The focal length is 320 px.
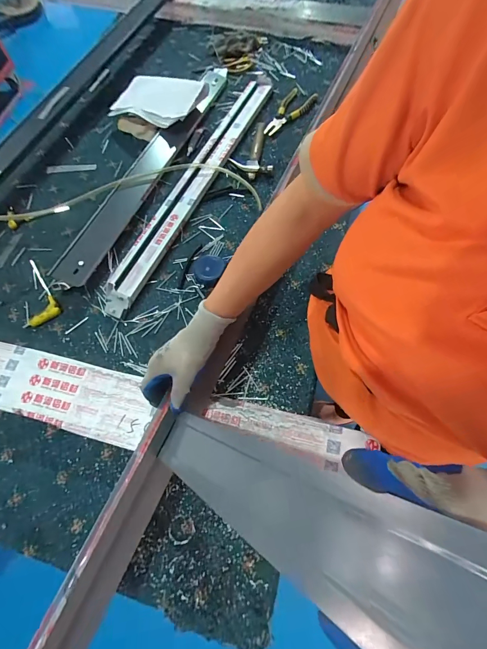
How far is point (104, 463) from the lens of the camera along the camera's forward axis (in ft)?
1.72

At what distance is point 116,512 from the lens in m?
0.41

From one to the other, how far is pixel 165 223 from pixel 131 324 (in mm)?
232

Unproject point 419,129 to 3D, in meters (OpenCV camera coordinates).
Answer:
(0.114, -0.126, 0.204)

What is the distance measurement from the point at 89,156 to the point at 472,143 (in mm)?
875

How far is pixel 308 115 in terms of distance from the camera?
84.4 cm

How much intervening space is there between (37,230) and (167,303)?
0.36 m

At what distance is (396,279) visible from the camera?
234 mm

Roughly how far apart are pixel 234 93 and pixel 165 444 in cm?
94.8

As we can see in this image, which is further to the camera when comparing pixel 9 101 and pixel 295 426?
pixel 9 101

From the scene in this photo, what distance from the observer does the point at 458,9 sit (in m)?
0.16

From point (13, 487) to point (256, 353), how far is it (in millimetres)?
457

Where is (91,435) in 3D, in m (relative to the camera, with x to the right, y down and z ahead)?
(-0.238, 0.174, 0.495)

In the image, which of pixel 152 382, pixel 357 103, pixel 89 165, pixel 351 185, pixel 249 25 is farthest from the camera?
pixel 249 25

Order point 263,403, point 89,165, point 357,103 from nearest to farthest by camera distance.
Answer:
point 357,103 → point 263,403 → point 89,165

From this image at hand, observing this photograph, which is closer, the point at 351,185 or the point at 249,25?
the point at 351,185

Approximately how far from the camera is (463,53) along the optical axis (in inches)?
6.35

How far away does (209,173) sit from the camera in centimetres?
73.7

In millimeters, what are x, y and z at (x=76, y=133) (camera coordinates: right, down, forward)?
(-442, -506, 833)

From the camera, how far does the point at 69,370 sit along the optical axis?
53.7cm

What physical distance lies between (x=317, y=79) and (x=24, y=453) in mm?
1179

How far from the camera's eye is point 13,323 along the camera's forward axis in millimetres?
625

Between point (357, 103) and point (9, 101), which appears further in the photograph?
point (9, 101)
